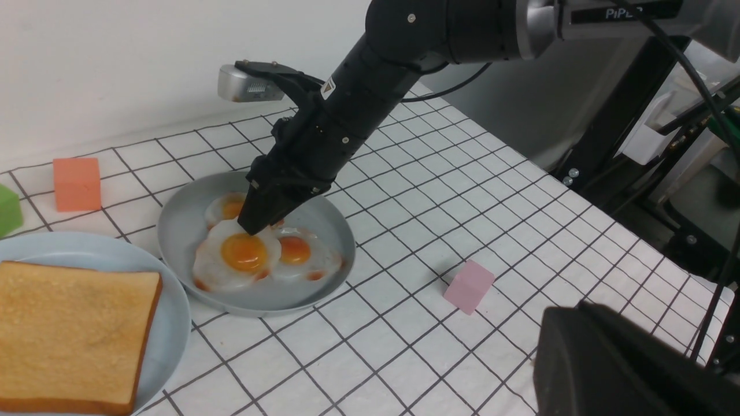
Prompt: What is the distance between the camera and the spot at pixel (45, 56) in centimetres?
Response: 46.9 centimetres.

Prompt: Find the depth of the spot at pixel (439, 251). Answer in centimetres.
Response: 61.3 centimetres.

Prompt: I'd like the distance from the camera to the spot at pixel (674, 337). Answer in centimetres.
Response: 61.9 centimetres.

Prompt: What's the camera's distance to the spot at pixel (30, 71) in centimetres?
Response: 46.8 centimetres.

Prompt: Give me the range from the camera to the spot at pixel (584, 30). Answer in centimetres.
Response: 34.4 centimetres.

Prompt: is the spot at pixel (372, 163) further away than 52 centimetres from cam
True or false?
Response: True.

